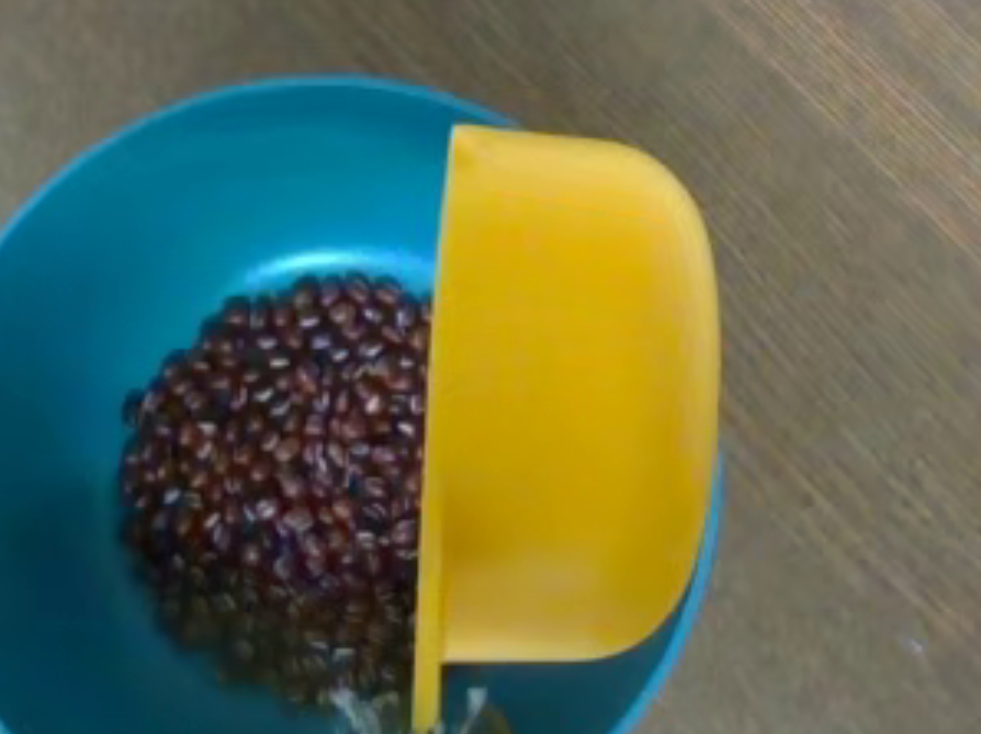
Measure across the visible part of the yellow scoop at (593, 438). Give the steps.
Physical size ~ 3.0 cm
Opposite edges: (425, 428), (714, 446)
Size in the image = sqrt((714 - 425)**2 + (446 - 428)**2) = 290 px
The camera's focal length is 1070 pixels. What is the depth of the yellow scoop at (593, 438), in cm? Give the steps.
Depth = focal length * physical size / size in the image = 1070 * 3.0 / 290 = 11.1 cm
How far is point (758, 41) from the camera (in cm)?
35.6
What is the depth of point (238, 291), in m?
0.29
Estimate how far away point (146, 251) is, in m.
0.27
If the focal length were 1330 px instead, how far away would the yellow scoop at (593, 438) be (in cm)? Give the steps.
Depth = focal length * physical size / size in the image = 1330 * 3.0 / 290 = 13.8 cm
